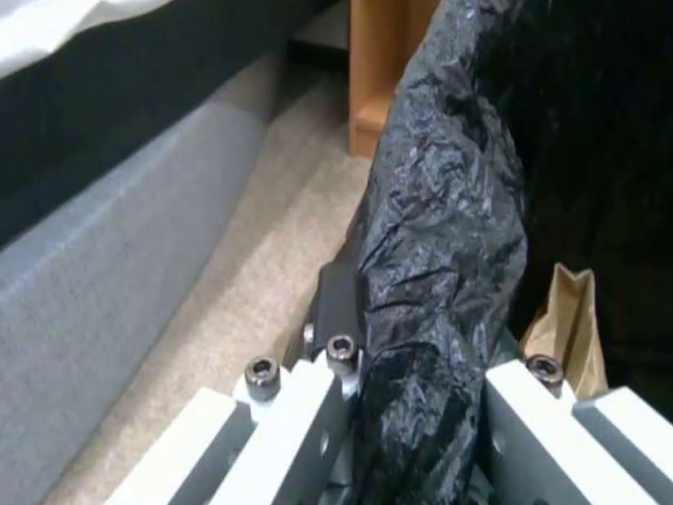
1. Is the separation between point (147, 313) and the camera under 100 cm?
yes
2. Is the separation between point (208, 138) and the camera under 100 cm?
yes
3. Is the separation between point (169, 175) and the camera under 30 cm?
no
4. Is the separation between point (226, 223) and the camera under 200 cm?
yes
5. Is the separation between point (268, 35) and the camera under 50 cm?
no
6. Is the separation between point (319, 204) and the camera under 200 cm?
yes
